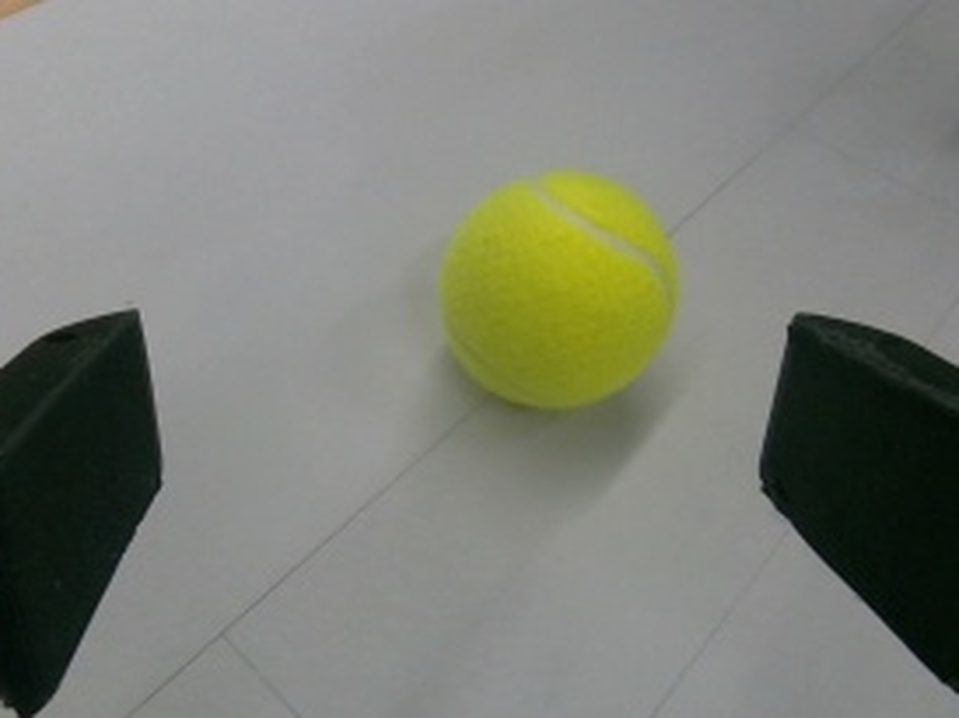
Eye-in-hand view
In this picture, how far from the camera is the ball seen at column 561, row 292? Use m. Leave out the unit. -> 0.19
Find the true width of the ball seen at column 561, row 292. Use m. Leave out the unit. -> 0.06
